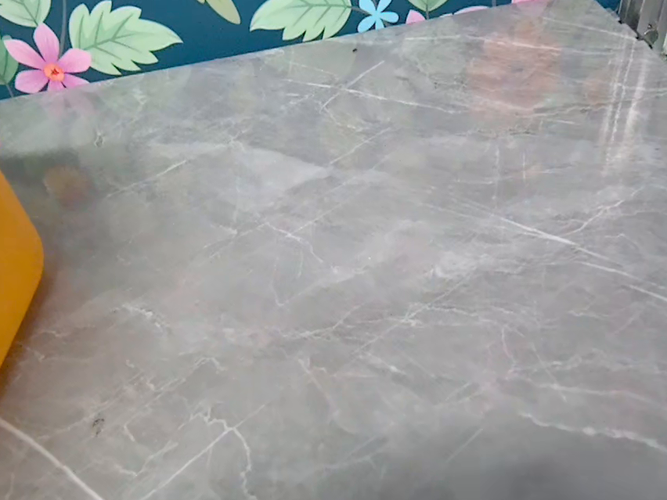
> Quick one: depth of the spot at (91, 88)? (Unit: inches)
Maybe 16.8 inches.
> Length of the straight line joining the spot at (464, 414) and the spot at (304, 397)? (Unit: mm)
I get 62 millimetres.
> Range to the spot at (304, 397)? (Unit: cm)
20.2 centimetres.
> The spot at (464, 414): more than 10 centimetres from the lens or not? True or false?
true
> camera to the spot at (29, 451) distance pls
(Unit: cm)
Approximately 20.5 centimetres.
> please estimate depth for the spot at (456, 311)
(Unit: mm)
It's about 219 millimetres away.
